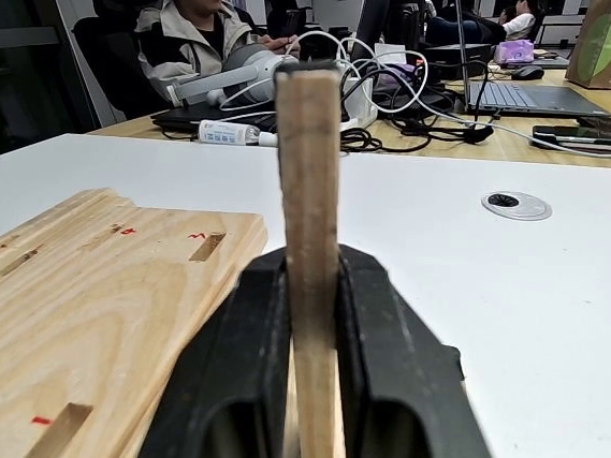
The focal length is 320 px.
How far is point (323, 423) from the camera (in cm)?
10.0
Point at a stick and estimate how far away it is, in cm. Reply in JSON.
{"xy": [308, 103], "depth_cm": 6.5}
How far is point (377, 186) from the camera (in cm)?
36.4
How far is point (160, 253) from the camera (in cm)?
22.7
